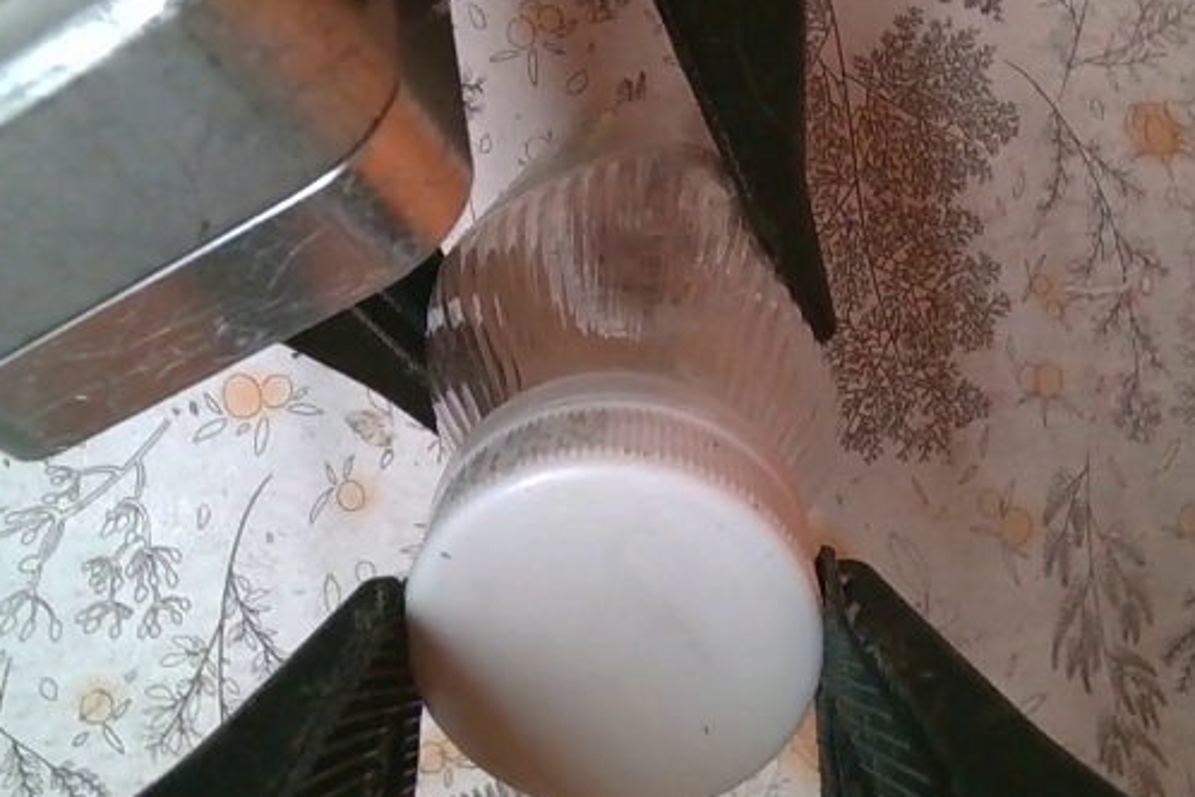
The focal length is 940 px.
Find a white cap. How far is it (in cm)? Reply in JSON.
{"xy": [615, 598], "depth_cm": 8.3}
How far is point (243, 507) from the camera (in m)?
0.266
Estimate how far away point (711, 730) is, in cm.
8.6
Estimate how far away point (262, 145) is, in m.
0.051
